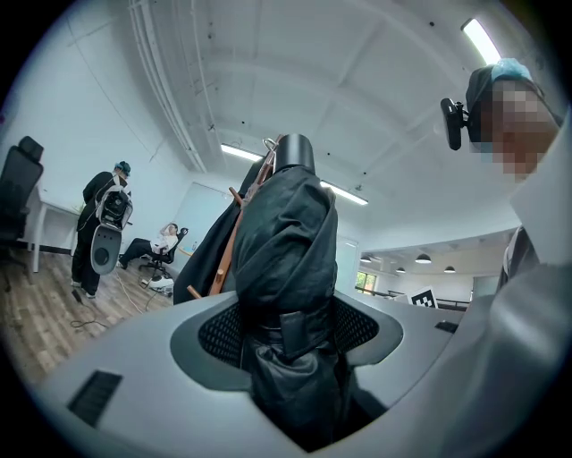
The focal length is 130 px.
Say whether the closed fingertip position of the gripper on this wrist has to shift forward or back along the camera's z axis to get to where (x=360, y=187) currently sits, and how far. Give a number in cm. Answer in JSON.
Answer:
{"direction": "forward", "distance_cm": 241.2}

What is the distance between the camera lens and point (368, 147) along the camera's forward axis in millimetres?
2454

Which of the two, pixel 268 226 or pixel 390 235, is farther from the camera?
pixel 390 235

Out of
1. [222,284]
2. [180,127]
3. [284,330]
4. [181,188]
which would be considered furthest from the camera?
[181,188]

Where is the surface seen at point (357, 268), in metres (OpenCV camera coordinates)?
(2.341, 1.401, 4.100)

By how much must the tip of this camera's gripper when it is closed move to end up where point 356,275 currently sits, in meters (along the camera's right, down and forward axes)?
(2.267, 1.552, 3.959)

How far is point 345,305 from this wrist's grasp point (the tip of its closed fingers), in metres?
0.042

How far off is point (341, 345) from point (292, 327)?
0.050 metres

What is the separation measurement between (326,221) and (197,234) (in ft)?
12.386

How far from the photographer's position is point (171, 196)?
9.261 feet

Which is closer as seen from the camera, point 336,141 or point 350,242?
point 336,141

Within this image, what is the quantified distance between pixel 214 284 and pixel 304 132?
10.968 feet

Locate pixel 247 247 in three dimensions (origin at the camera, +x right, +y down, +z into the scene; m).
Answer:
(-0.029, 0.015, 0.095)

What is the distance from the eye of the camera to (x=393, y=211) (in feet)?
11.344

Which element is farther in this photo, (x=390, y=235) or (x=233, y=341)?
(x=390, y=235)

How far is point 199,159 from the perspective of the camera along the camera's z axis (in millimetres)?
2908

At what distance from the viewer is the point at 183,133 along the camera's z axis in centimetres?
201.4

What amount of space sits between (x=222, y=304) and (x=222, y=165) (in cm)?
446.0

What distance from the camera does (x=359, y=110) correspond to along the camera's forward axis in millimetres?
1810

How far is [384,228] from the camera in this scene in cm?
353.5

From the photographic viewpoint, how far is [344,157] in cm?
301.9

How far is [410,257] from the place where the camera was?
4.077 metres

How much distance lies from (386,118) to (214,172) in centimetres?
435.9

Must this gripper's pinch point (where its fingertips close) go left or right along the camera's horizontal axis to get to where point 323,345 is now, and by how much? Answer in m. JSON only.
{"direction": "right", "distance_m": 0.021}

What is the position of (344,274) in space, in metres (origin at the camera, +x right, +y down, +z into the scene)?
(1.844, 1.538, 4.058)

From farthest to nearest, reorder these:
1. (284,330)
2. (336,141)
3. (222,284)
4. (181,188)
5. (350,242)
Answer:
(350,242), (181,188), (336,141), (222,284), (284,330)

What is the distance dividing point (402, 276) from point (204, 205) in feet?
24.029
